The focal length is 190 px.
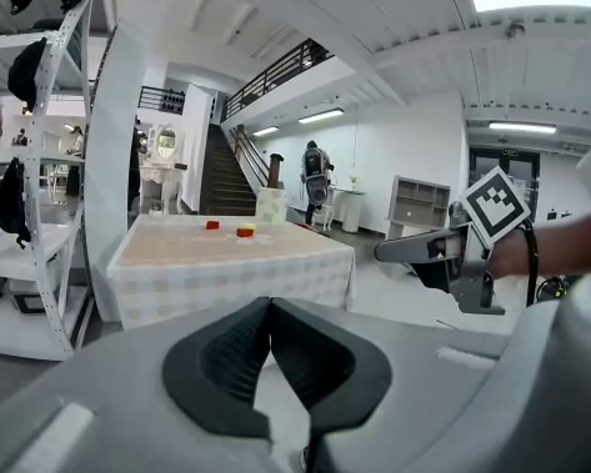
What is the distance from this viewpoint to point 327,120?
383.4cm

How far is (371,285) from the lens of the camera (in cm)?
215.2

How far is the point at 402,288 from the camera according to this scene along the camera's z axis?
2131mm

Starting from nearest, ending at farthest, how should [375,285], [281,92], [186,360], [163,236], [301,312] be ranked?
[186,360] → [301,312] → [163,236] → [375,285] → [281,92]

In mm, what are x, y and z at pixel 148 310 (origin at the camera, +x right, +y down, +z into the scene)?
(-338, 189, 358)

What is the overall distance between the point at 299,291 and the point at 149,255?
1.530 feet

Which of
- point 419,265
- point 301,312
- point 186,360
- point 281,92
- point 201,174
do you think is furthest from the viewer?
point 281,92

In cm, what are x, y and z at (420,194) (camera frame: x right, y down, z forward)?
(175.8, -53.5, 239.5)

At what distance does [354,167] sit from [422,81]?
1.977 m

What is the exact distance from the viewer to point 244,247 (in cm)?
58.0

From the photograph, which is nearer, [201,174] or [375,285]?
[375,285]

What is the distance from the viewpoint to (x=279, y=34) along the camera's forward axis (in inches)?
137.95

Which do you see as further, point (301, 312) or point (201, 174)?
point (201, 174)

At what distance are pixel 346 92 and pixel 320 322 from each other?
4.024 m

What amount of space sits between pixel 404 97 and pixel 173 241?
3.867 meters

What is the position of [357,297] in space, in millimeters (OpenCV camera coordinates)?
(625, 615, 1864)

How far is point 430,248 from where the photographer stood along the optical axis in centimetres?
20.6

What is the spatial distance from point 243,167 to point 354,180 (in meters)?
2.820

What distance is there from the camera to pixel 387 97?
9.325ft

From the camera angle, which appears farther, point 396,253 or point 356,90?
point 356,90

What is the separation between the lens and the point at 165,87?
4.010 meters

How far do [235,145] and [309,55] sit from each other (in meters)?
3.043

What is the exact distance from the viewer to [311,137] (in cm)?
420.5
